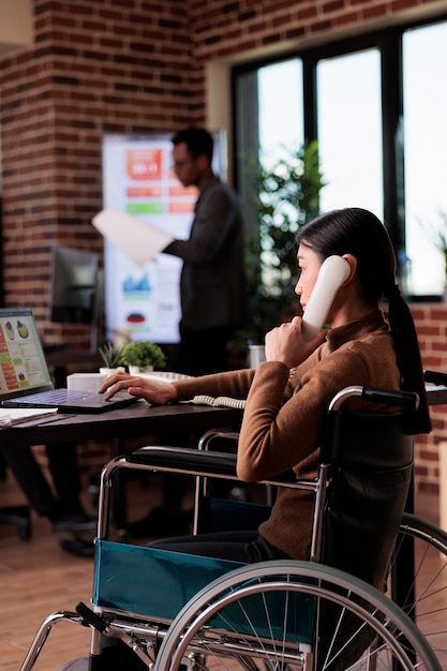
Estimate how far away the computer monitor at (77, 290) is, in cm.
706.2
